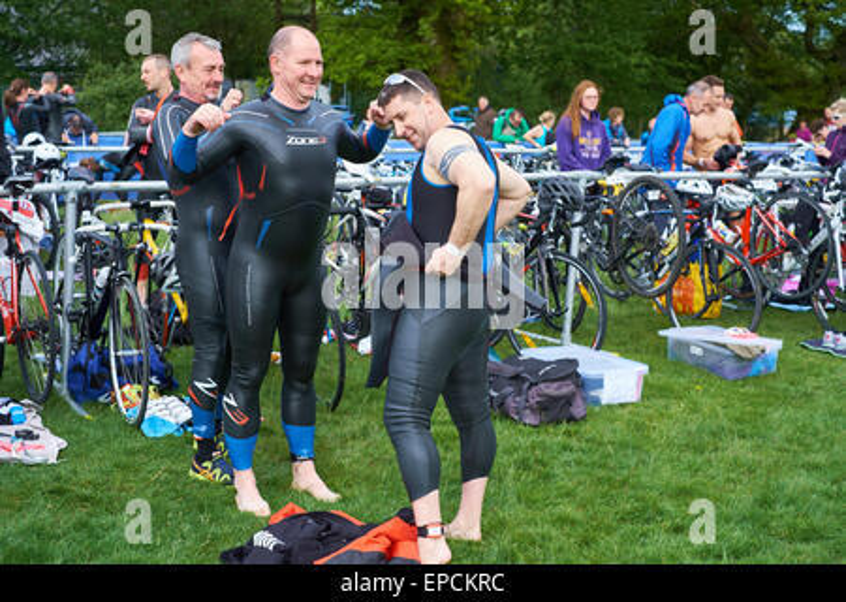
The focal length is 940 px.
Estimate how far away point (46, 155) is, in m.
6.465
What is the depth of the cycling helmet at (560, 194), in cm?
786.3
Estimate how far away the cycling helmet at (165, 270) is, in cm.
693.4
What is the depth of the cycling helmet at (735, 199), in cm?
871.9
